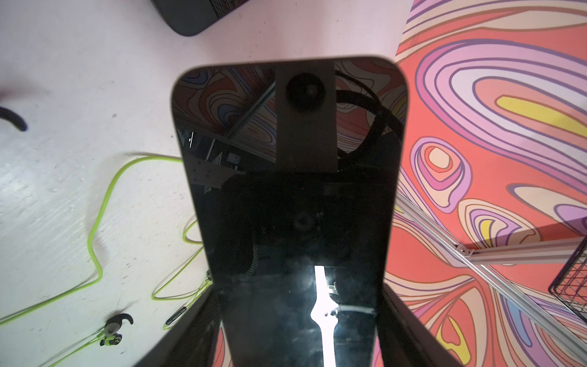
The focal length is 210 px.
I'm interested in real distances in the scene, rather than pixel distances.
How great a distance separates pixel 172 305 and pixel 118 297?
0.131m

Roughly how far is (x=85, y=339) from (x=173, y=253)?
0.115 metres

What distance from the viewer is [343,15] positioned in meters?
0.204

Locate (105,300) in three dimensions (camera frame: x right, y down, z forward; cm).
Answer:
(-19.0, 11.4, 20.6)

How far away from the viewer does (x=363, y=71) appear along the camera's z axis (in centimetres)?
6.2

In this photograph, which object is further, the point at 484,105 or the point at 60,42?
the point at 484,105

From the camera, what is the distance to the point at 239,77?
6.6 centimetres

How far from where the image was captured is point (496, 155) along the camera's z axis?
1.319ft

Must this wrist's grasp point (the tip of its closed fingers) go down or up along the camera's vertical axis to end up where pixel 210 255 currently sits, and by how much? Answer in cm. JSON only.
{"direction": "up", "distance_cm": 2.2}

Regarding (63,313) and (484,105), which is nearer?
(63,313)

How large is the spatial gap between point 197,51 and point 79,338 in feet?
0.960

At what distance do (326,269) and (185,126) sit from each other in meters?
0.072

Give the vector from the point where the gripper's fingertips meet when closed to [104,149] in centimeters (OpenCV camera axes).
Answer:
(-11.5, -6.8, 2.8)

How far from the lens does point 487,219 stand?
530mm

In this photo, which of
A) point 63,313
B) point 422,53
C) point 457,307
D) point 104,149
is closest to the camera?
point 104,149

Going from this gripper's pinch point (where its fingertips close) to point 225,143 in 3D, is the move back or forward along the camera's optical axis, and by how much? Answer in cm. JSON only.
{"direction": "back", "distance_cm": 2.5}

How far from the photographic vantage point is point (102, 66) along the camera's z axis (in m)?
0.101

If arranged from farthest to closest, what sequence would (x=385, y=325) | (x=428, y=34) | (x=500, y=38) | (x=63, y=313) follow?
(x=428, y=34)
(x=500, y=38)
(x=63, y=313)
(x=385, y=325)

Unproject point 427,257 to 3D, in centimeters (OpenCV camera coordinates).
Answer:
(44.4, 24.0, 68.4)

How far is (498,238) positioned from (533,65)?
0.447 metres

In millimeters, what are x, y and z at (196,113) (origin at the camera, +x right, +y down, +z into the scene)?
(-32, -21, 68)

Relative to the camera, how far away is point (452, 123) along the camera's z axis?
422 mm

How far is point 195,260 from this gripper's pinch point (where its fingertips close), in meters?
0.246

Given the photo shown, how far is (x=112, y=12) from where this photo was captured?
0.092 metres

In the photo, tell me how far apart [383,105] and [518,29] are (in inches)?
14.69

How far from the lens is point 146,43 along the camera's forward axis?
10.7 centimetres

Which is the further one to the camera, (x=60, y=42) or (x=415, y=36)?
(x=415, y=36)
